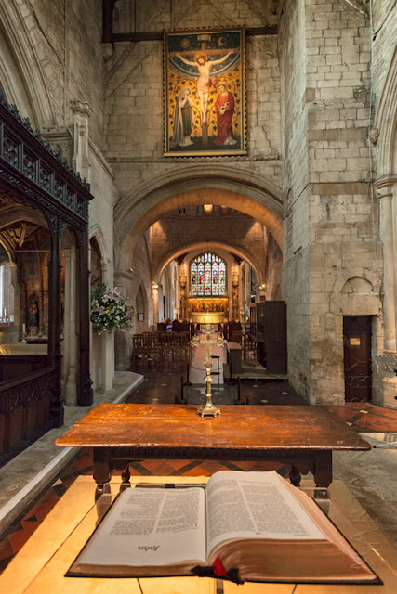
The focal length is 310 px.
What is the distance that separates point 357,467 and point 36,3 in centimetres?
921

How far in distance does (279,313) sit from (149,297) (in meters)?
8.46

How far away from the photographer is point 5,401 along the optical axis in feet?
10.9

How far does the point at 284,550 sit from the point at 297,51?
8.83m

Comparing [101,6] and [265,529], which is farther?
[101,6]

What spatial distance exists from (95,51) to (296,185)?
256 inches

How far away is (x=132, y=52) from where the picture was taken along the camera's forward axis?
8953mm

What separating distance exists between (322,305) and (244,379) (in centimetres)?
292

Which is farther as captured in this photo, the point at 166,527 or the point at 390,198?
the point at 390,198

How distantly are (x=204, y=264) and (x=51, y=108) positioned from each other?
22.1m

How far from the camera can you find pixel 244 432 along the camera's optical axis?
76.8 inches

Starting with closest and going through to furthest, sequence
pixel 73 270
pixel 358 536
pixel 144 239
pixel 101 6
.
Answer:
pixel 358 536
pixel 73 270
pixel 101 6
pixel 144 239

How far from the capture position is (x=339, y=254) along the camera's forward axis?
620 centimetres

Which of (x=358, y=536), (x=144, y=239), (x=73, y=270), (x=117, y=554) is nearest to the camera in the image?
(x=117, y=554)

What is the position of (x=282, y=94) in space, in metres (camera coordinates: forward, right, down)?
(8.48, 2.26, -5.48)

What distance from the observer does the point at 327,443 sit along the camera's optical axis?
1802mm

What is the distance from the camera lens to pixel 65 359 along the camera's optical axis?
536 centimetres

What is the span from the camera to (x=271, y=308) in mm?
8141

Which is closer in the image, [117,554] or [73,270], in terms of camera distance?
[117,554]

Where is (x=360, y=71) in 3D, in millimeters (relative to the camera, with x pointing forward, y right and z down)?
(6309, 3243, -4539)

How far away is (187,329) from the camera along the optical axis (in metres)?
16.0

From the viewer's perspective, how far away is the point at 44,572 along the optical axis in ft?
3.52

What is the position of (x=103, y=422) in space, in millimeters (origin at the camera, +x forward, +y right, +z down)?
(2133, -643, 854)
